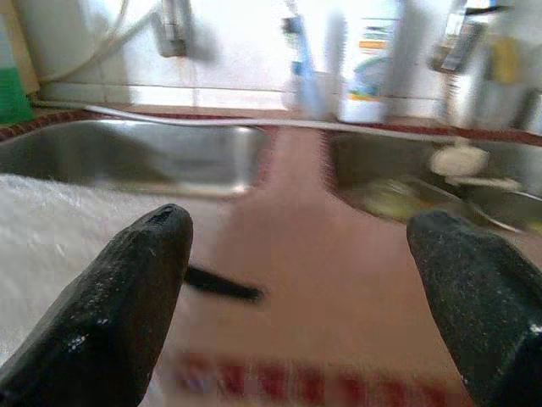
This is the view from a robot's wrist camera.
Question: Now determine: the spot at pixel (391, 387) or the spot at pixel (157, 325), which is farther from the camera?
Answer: spot at pixel (391, 387)

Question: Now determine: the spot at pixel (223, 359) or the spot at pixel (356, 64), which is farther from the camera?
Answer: spot at pixel (356, 64)

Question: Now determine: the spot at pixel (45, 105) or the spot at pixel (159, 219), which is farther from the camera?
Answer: spot at pixel (45, 105)

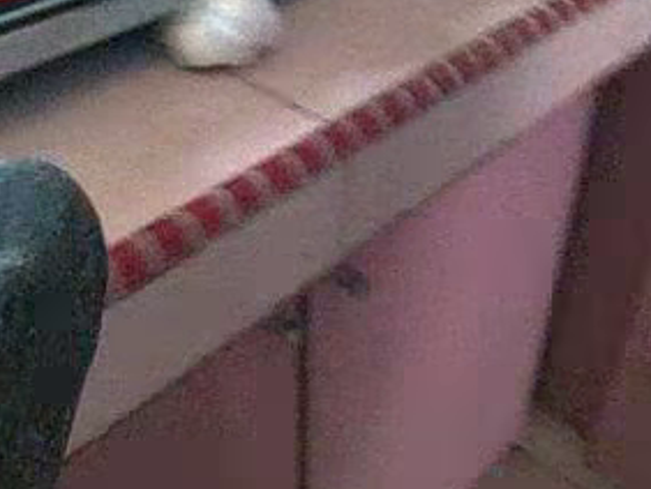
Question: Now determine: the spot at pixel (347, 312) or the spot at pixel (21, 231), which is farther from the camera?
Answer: spot at pixel (347, 312)

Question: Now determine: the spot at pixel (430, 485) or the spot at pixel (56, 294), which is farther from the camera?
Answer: spot at pixel (430, 485)

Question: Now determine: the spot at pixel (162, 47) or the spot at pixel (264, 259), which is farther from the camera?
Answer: spot at pixel (162, 47)

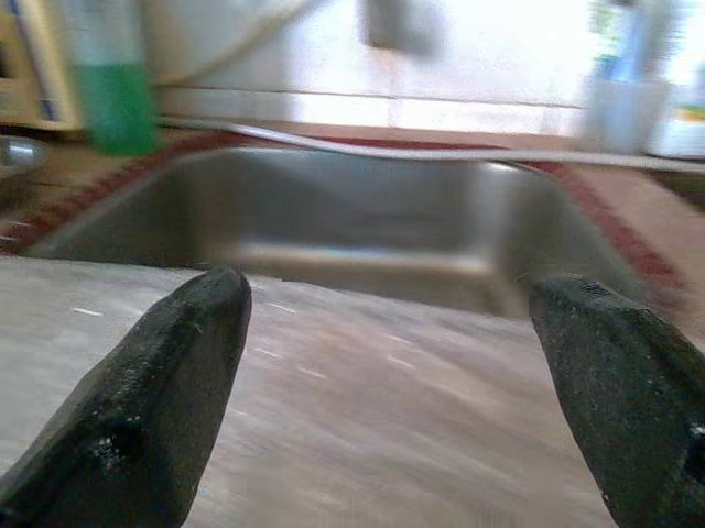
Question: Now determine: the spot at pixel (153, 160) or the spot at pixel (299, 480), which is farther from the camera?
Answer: spot at pixel (153, 160)

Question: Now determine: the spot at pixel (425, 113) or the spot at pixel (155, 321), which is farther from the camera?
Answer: spot at pixel (425, 113)

